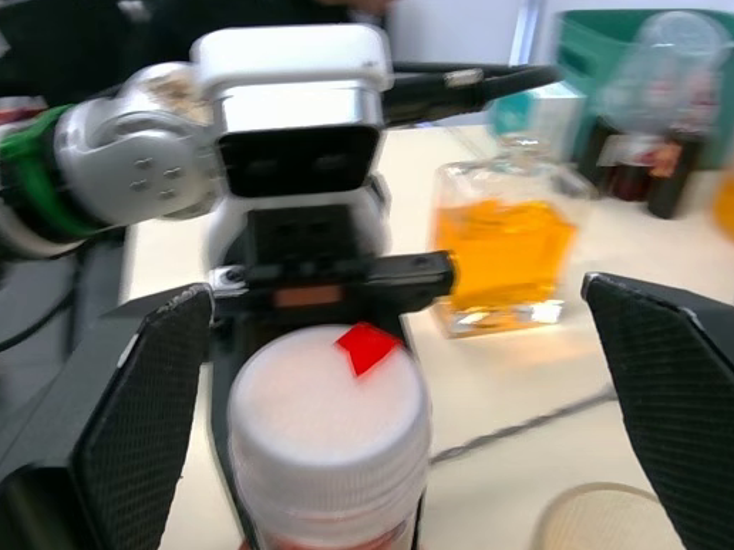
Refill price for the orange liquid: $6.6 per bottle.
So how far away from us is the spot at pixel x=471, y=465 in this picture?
319 mm
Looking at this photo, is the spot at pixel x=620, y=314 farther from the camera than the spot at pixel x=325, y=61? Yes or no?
no
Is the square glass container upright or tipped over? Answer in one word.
Upright
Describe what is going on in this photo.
A robot's wrist camera looks down between two dark gripper fingers at a table, with a white-capped container close to the camera and a white and black robot arm or gripper behind it. A square glass container of orange liquid stands on the pale tabletop. Blurry bottles and a green bin are in the background.
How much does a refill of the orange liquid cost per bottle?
$6.6 per bottle
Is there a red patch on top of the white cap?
Yes, there is.
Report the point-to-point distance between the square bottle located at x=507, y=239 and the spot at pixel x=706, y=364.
301 mm
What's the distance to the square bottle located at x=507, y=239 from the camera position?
367 mm
